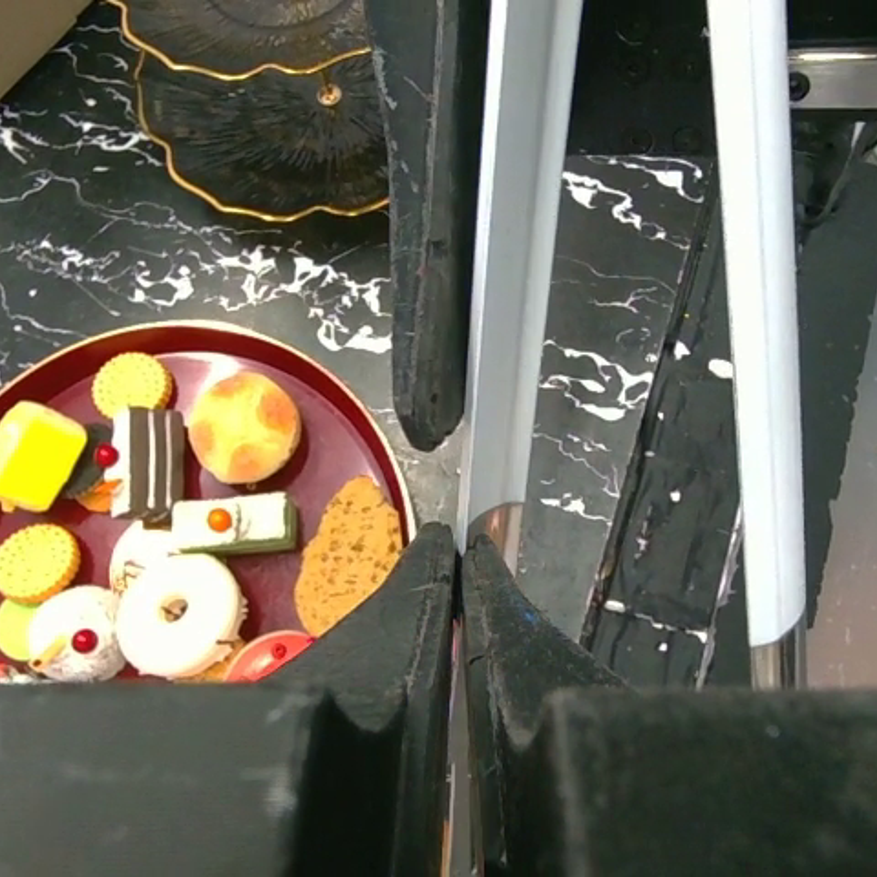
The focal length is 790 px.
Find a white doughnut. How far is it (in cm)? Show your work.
Position in the image: (172, 647)
Opposite edges: (121, 644), (237, 586)
Size in pixels = sqrt((237 - 121)^2 + (644 - 586)^2) = 130 px
Actual size ≈ 6.8 cm
Distance = focal length * actual size / size in pixels = 790 * 6.8 / 130 = 41.3 cm
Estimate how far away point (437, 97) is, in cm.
10.8
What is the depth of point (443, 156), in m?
0.109
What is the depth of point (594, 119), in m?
0.155
